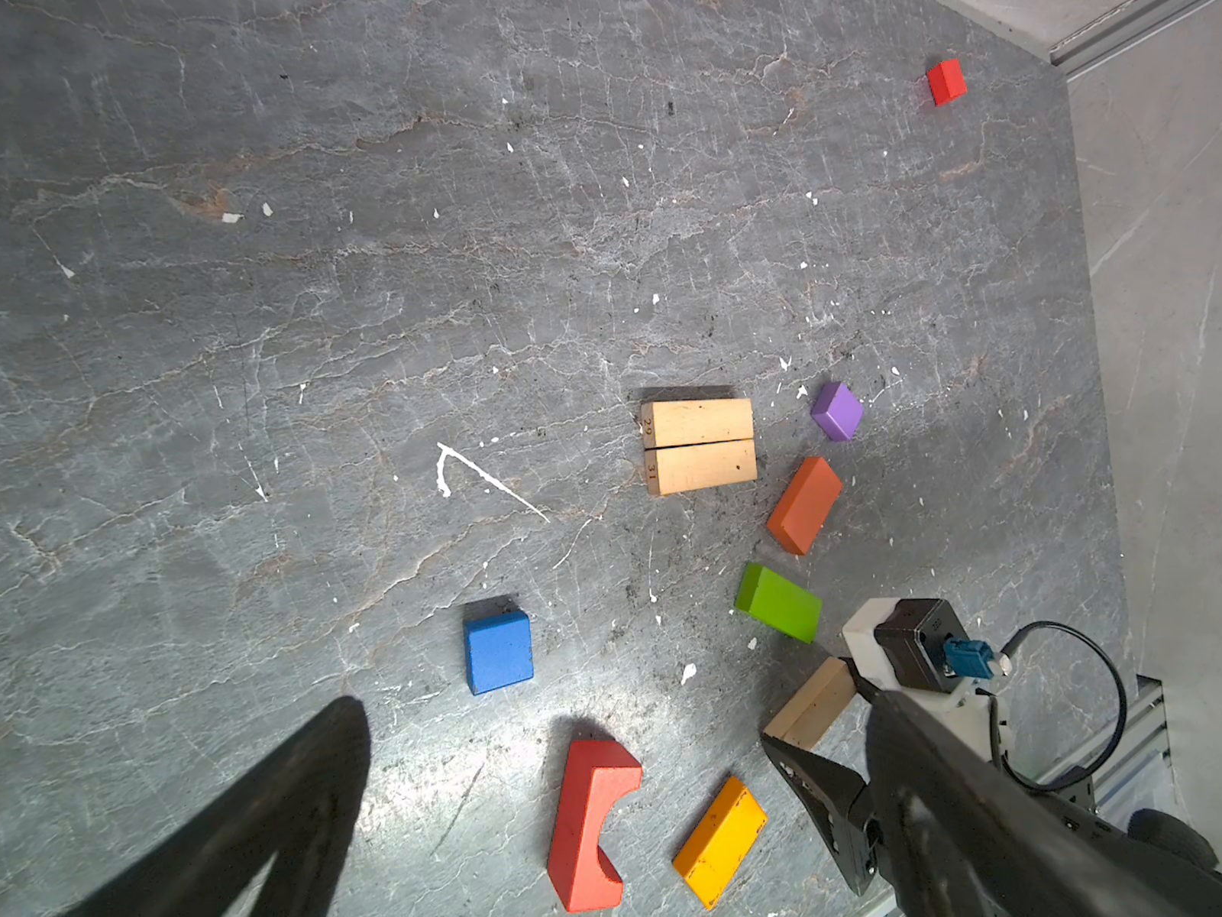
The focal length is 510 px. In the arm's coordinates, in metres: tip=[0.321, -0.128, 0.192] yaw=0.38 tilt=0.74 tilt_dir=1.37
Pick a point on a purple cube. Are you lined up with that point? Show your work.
Purple cube: pixel (835, 411)
Where the gripper would land, going straight down: (451, 589)
Gap right in the image ≈ 0.260 m
Gap up in the image ≈ 0.099 m
Image right, in the arm's axes = (cos(yaw), sin(yaw)) = (cos(0.38), sin(0.38)) = (0.929, 0.371)
Image up, in the arm's axes = (-sin(yaw), cos(yaw)) = (-0.371, 0.929)
Move = gap right × image right + gap up × image up = 0.260 × (0.929, 0.371) + 0.099 × (-0.371, 0.929) = (0.205, 0.188) m
New position = tip + move = (0.321, -0.128) + (0.205, 0.188) = (0.526, 0.060) m
Distance to move = √(0.205² + 0.188²) = 0.278 m
Lined up (within 0.02 m)? 0.278 ≥ 0.02, so no
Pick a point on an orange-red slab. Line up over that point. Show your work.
Orange-red slab: pixel (804, 505)
Where the gripper would land, going straight down: (451, 589)
Gap right in the image ≈ 0.229 m
Gap up in the image ≈ 0.037 m
Image right, in the arm's axes = (cos(yaw), sin(yaw)) = (cos(0.38), sin(0.38)) = (0.929, 0.371)
Image up, in the arm's axes = (-sin(yaw), cos(yaw)) = (-0.371, 0.929)
Move = gap right × image right + gap up × image up = 0.229 × (0.929, 0.371) + 0.037 × (-0.371, 0.929) = (0.199, 0.119) m
New position = tip + move = (0.321, -0.128) + (0.199, 0.119) = (0.520, -0.009) m
Distance to move = √(0.199² + 0.119²) = 0.232 m
Lined up before the move (within 0.02 m)? 0.232 ≥ 0.02, so no
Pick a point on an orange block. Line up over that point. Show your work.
Orange block: pixel (719, 840)
Where the gripper would land, going straight down: (451, 589)
Gap right in the image ≈ 0.157 m
Gap up in the image ≈ -0.147 m
Image right, in the arm's axes = (cos(yaw), sin(yaw)) = (cos(0.38), sin(0.38)) = (0.929, 0.371)
Image up, in the arm's axes = (-sin(yaw), cos(yaw)) = (-0.371, 0.929)
Move = gap right × image right + gap up × image up = 0.157 × (0.929, 0.371) + (-0.147) × (-0.371, 0.929) = (0.200, -0.078) m
New position = tip + move = (0.321, -0.128) + (0.200, -0.078) = (0.521, -0.206) m
Distance to move = √(0.200² + (-0.078)²) = 0.215 m
Lined up before the move (within 0.02 m)? 0.215 ≥ 0.02, so no
